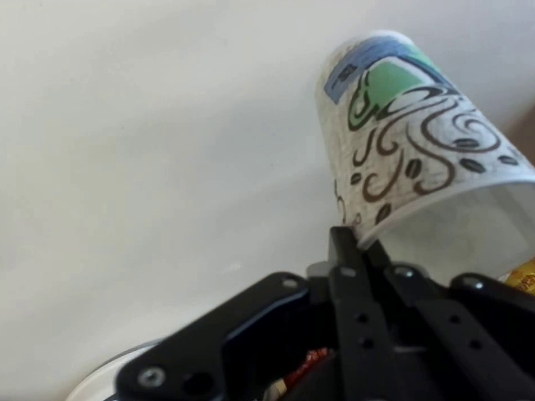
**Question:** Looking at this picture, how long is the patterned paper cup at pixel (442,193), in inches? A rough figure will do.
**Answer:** 5

